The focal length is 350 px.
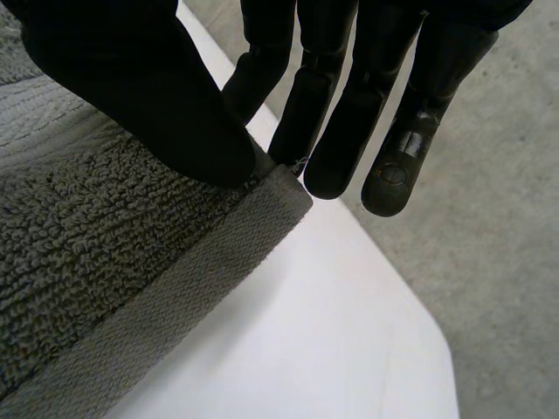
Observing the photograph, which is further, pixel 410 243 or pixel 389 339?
pixel 410 243

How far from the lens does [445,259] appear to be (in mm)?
521

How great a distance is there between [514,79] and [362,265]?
31.2 cm

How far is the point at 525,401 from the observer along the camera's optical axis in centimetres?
52.2

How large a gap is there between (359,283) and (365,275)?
3.3 centimetres

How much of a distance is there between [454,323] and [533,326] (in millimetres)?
103

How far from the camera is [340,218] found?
505 millimetres

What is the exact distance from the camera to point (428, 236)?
1.719 feet

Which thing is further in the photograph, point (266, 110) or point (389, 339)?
point (266, 110)

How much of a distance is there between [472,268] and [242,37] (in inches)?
20.21

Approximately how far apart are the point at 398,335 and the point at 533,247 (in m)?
0.243

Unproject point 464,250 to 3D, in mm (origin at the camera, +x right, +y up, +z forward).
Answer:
(279, -66, 509)

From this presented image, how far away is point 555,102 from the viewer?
431mm

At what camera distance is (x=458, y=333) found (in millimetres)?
539

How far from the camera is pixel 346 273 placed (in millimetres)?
409

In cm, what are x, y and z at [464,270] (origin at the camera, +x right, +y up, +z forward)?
(28.3, -9.6, 51.5)

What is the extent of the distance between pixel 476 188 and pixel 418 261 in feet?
0.450

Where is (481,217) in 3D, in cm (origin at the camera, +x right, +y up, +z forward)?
(29.4, -1.6, 49.0)

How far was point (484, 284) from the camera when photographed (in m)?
0.508

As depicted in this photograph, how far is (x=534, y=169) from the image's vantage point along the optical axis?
1.490ft
